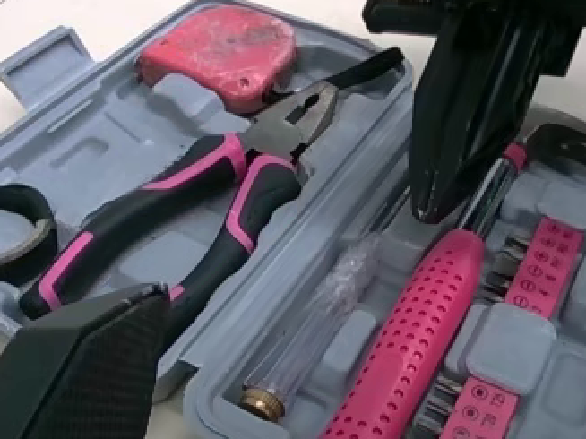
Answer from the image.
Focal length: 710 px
Find the distance between point column 384, row 104 and the camera.
=> approximately 11.8 inches
Now find how far point column 203, row 423 is from the pink hammer at pixel column 409, row 355.
=> approximately 2.5 inches
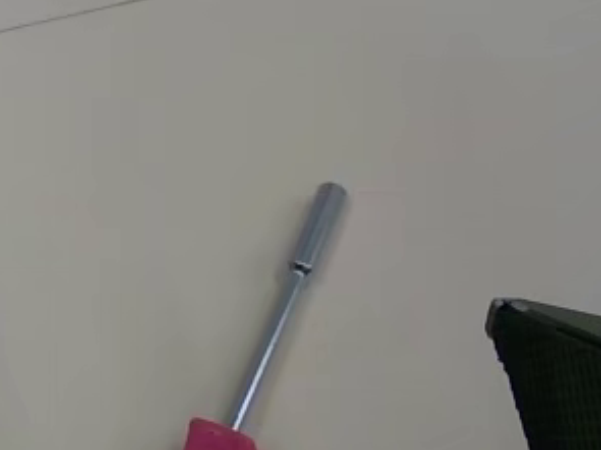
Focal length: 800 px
Find the distance between point column 74, row 7 and the camera.
=> approximately 13.3 inches
Now find how far point column 573, row 365 is from point column 540, row 391.
=> approximately 0.3 inches
